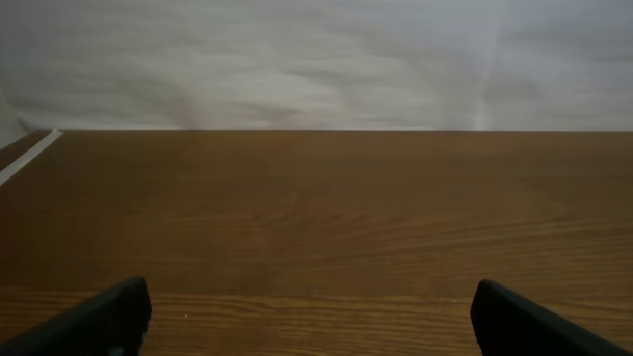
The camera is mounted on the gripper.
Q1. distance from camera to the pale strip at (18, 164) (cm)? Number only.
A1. 52.9

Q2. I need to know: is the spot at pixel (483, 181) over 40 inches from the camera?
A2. no

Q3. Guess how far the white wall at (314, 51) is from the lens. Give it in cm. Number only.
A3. 56.4

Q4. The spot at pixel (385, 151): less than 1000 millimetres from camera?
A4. yes

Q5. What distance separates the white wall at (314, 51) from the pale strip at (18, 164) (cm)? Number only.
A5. 51.9

